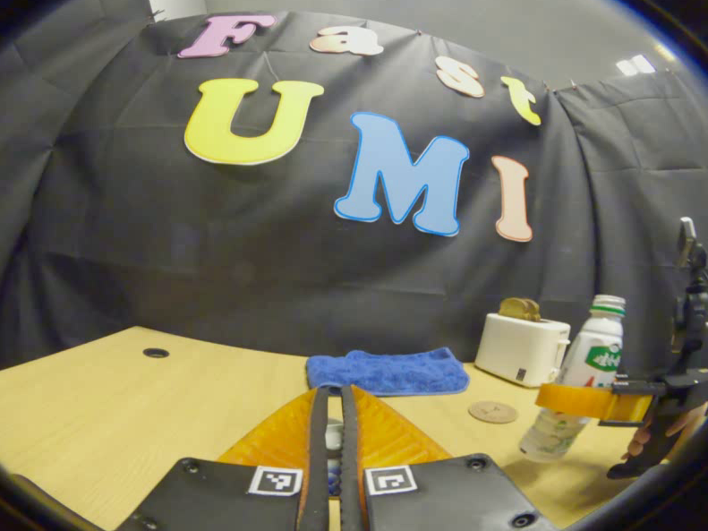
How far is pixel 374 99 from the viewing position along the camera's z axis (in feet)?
2.245

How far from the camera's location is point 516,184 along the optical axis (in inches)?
31.05

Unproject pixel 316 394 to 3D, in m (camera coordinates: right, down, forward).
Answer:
(-0.017, 0.071, 0.127)

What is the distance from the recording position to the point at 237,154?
61.1 centimetres

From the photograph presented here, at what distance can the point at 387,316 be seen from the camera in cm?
73.6

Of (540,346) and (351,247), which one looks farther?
(351,247)

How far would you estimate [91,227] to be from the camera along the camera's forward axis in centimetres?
52.8

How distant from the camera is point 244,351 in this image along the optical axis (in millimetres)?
651

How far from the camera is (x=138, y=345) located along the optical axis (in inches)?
19.89

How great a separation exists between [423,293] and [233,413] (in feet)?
1.841

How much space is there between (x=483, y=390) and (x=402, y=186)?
58.5 centimetres

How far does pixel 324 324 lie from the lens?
708 millimetres

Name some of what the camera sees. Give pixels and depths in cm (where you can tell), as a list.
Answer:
- wooden table (132,402): 28.3 cm
- coaster (492,411): 41.0 cm
- blue cloth (388,372): 55.9 cm
- teapot lid (335,434): 9.4 cm
- toaster (523,348): 54.6 cm
- water bottle (575,380)

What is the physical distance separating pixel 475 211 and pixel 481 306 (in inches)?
12.24

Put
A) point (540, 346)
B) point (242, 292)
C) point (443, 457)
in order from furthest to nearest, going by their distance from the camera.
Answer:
1. point (242, 292)
2. point (540, 346)
3. point (443, 457)

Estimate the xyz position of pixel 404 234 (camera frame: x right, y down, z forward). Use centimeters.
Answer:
(12.7, -8.9, 72.1)

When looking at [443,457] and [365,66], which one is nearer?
[443,457]

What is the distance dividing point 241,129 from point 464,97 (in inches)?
27.60
